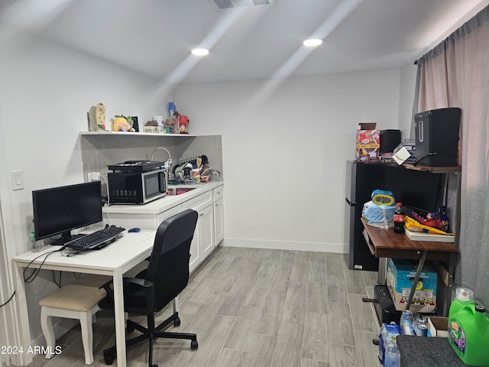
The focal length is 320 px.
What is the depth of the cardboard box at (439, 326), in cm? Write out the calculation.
Endpoints: (437, 316), (437, 337)
Real span ≈ 12.6 cm
Span in pixels = 337 − 316 = 21 px
Depth = focal length × real span / span in pixels = 320 × 12.6 / 21 = 192.0 cm
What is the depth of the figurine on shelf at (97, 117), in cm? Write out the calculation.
Endpoints: (98, 102), (98, 131)
Real span ≈ 25.1 cm
Span in pixels = 131 − 102 = 29 px
Depth = focal length × real span / span in pixels = 320 × 25.1 / 29 = 277.0 cm
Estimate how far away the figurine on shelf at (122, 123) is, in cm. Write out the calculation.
Endpoints: (111, 123), (133, 123)
Real span ≈ 21.4 cm
Span in pixels = 133 − 111 = 22 px
Depth = focal length × real span / span in pixels = 320 × 21.4 / 22 = 311.3 cm
